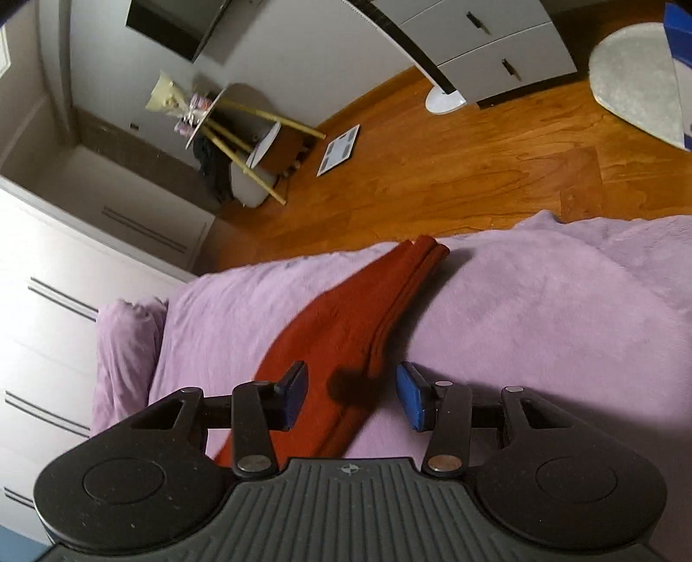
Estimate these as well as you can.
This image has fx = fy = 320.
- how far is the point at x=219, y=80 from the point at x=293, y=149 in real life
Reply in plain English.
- The estimated distance from the point at x=219, y=80 to the point at x=293, y=149 is 2.2 feet.
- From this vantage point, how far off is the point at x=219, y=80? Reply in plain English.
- The depth of the point at x=219, y=80 is 5.1 feet.
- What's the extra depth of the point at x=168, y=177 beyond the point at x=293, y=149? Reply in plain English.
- The distance from the camera to the point at x=168, y=177 minus the distance to the point at x=293, y=149 comes out to 3.6 feet.
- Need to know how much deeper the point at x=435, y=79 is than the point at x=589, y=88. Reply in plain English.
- Relative to the camera, the point at x=435, y=79 is deeper than the point at x=589, y=88 by 1.1 feet.
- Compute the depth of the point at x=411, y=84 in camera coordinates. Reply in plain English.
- Looking through the camera, the point at x=411, y=84 is about 4.4 feet away.
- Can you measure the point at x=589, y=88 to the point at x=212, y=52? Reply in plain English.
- Measured in 3D, the distance from the point at x=589, y=88 to the point at x=212, y=52 is 6.0 feet.
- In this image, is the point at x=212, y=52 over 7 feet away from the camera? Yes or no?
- No
